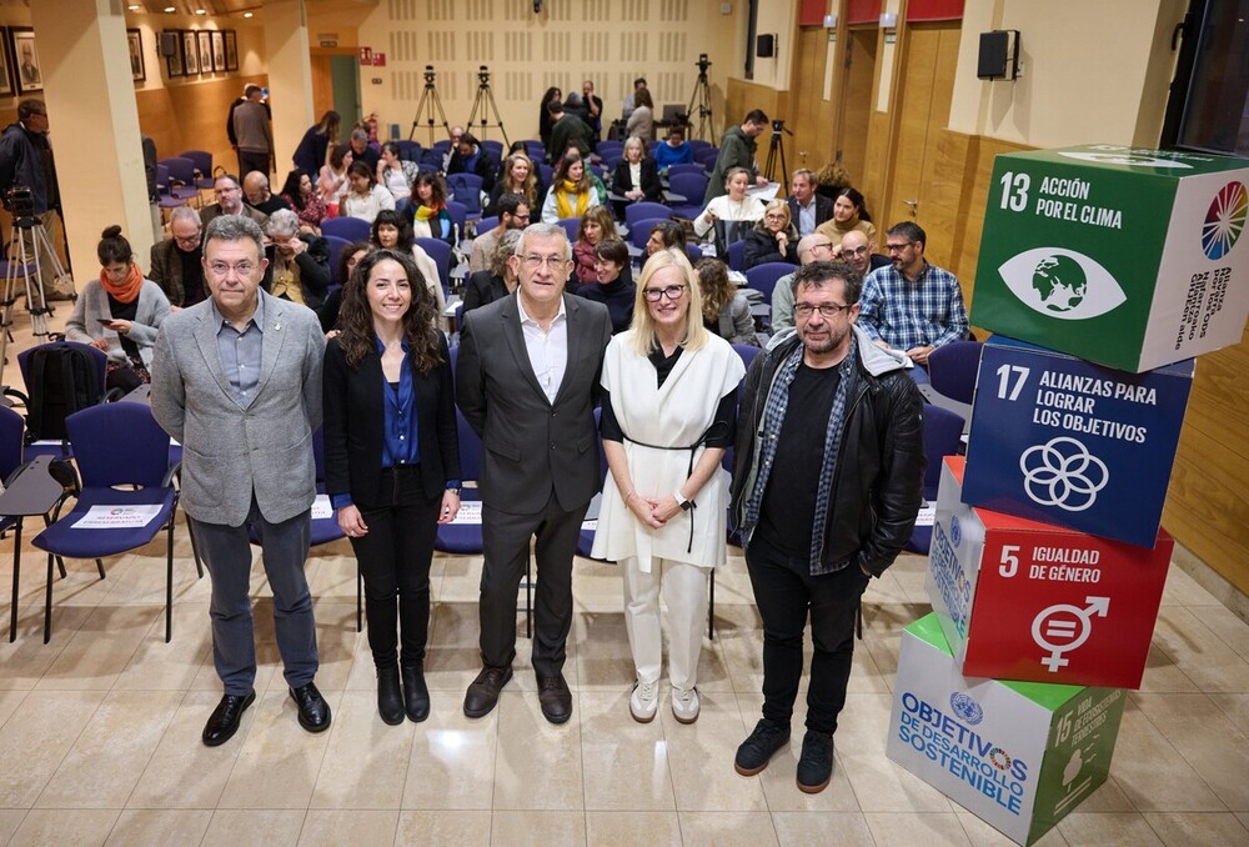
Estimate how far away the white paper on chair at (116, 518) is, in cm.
413.7
